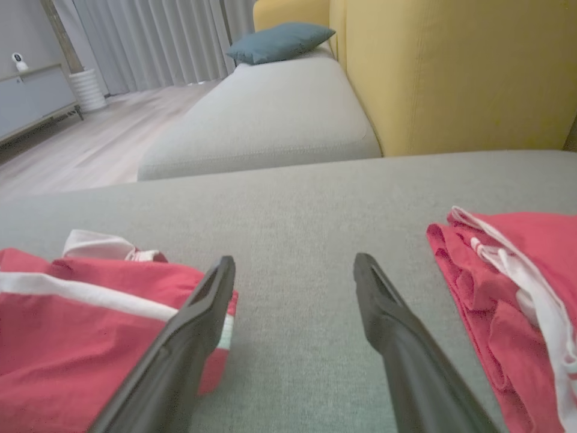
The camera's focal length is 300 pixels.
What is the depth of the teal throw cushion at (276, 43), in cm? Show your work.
Physical size ~ 53.5 cm
Edge pixels: (232, 58), (327, 28)
Size in pixels = sqrt((327 - 232)**2 + (58 - 28)**2) = 100 px
Depth = focal length * physical size / size in pixels = 300 * 53.5 / 100 = 160.5 cm
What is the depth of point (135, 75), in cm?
350.1
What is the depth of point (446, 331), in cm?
20.2
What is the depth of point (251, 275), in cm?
26.4
